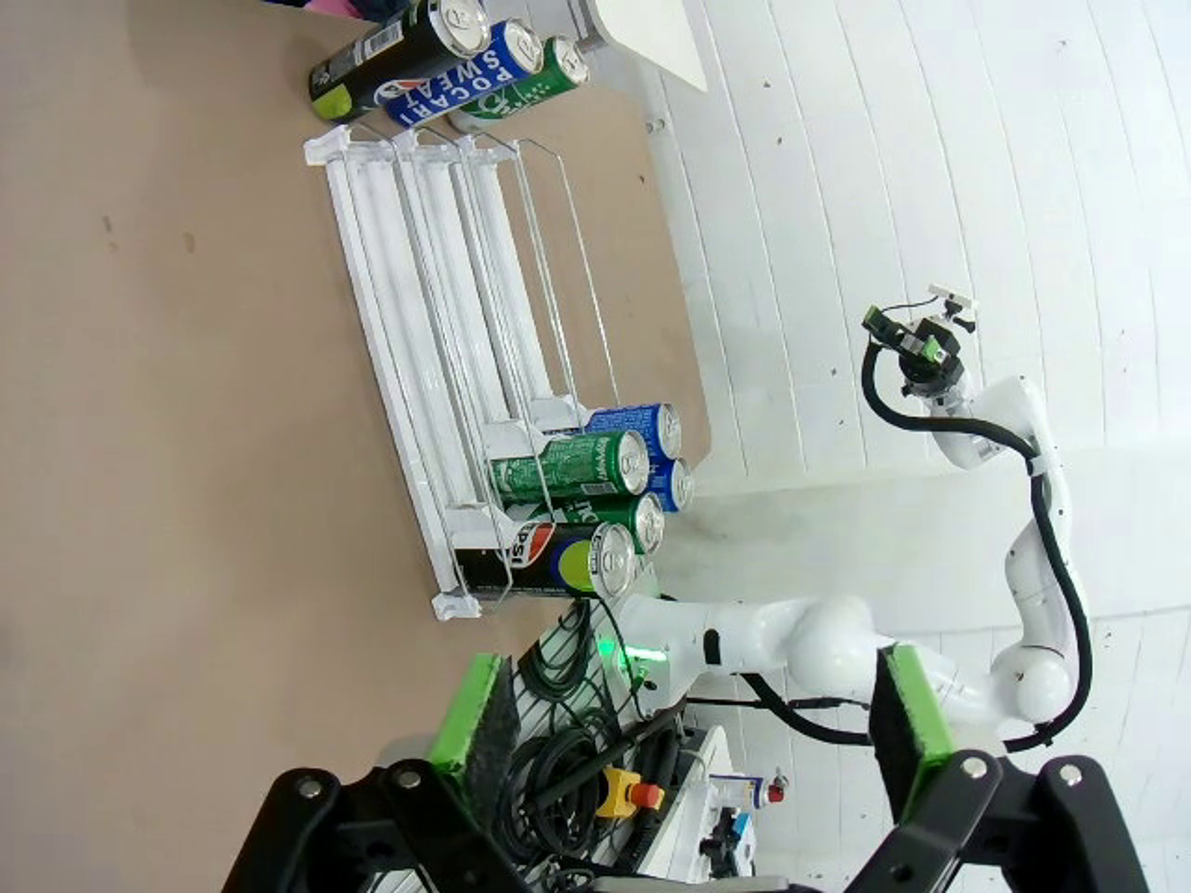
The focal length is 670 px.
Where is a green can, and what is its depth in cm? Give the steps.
Location: (585, 464)
Edge pixels: (494, 475), (648, 460)
Size in the image = sqrt((648 - 494)^2 + (475 - 460)^2) = 155 px
True size ≈ 13.1 cm
Distance = focal length * true size / size in the image = 670 * 13.1 / 155 = 56.6 cm
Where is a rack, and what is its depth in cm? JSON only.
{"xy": [469, 399], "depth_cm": 55.9}
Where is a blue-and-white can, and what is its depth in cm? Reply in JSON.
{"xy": [514, 56], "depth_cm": 44.5}
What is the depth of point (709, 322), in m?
1.990
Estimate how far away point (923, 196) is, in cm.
158.1
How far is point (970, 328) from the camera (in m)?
0.818
